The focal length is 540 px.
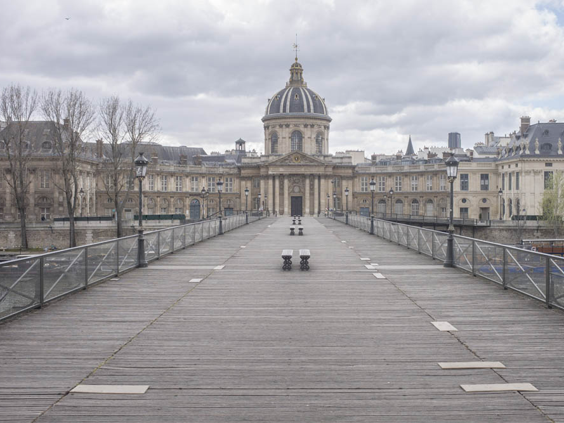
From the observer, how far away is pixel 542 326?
8970 mm

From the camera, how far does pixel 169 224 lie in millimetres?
62298

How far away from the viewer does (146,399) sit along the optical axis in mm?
5815

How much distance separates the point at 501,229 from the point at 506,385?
62764mm

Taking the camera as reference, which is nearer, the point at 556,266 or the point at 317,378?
the point at 317,378

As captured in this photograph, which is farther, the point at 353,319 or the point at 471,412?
the point at 353,319

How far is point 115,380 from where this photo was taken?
6.41 m

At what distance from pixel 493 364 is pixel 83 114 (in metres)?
50.1

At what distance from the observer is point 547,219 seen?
6413 centimetres

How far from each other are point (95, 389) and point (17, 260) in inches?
166

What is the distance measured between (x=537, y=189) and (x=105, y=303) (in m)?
73.9

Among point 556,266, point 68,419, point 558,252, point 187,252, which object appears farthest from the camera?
point 558,252

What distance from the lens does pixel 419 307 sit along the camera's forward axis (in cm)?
1072

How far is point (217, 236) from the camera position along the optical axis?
3155 cm

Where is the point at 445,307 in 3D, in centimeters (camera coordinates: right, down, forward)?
(327, 193, 1065)

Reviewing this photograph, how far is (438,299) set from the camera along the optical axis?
37.8 ft

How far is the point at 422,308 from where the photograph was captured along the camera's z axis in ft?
34.8

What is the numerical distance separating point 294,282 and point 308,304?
9.76ft

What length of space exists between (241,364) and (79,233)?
194 feet

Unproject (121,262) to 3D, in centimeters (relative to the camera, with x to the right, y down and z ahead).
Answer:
(-453, 145, 1523)

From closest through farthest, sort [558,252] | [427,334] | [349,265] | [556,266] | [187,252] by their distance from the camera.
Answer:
[427,334]
[556,266]
[349,265]
[187,252]
[558,252]

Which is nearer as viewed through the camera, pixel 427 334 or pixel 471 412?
pixel 471 412

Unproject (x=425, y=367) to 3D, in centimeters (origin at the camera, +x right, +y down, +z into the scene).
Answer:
(184, 200, 684)
